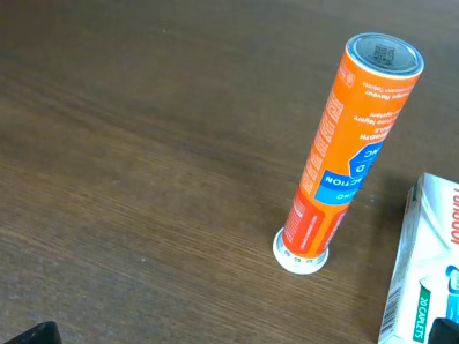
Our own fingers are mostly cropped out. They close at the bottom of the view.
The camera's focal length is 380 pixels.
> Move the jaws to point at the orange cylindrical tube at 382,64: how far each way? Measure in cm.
Right 4.7 centimeters / up 6.0 centimeters.
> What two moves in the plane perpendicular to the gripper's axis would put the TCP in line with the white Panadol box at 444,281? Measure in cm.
Right 10.9 centimeters / down 5.4 centimeters.
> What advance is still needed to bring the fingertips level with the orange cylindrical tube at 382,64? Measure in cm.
Around 6.7 centimeters.
